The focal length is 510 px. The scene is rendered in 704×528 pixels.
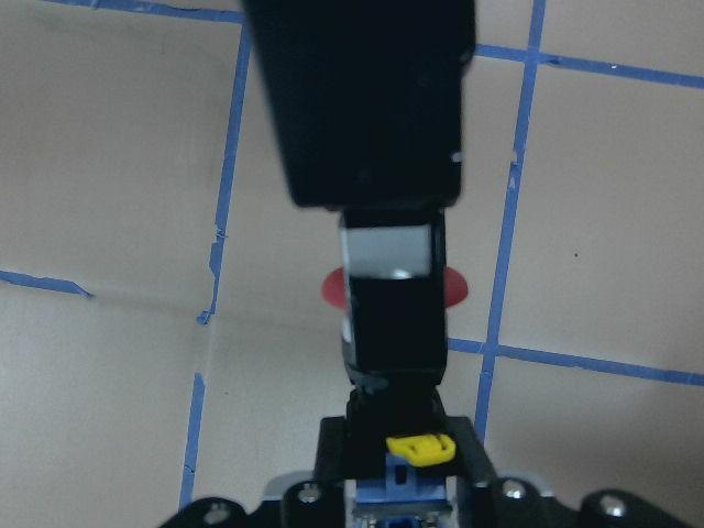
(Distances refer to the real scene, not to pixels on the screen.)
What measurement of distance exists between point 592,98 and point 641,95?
0.04m

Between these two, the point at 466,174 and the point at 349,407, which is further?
the point at 466,174

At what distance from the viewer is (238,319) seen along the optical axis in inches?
16.83

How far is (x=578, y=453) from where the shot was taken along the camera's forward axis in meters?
0.42

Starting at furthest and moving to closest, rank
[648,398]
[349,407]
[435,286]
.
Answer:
[648,398] > [349,407] > [435,286]

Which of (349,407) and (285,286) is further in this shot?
(285,286)

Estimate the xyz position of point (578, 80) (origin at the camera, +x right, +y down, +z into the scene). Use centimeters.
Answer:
(18.3, -15.1, 42.1)

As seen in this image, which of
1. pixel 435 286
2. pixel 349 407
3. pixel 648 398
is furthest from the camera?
pixel 648 398

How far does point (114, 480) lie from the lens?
1.412 feet

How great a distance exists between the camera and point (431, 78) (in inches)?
4.56

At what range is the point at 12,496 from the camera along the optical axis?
432 millimetres

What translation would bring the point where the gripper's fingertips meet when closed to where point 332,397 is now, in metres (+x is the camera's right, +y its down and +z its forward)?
(-0.032, 0.054, 0.266)

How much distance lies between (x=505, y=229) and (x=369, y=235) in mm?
324

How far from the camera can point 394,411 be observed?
14.0 centimetres

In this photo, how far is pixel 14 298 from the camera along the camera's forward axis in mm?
430

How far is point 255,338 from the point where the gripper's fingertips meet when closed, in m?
0.28

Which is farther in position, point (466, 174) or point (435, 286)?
point (466, 174)

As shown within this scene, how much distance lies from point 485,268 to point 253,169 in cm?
21.1

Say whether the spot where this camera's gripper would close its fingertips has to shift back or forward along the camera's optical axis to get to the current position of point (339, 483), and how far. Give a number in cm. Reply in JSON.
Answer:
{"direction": "back", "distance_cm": 4.2}

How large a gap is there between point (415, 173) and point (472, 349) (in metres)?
0.33

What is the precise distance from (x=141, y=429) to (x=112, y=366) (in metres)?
0.06

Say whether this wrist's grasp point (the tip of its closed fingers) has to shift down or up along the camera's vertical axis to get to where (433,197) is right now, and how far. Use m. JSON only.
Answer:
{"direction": "up", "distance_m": 0.074}

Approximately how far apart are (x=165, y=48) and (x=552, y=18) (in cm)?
32.4

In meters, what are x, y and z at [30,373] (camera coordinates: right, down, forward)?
(-0.278, 0.094, 0.431)

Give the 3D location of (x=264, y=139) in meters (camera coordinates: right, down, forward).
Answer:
(-0.077, -0.104, 0.426)

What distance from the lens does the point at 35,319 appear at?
430mm

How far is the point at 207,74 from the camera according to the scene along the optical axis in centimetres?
42.6
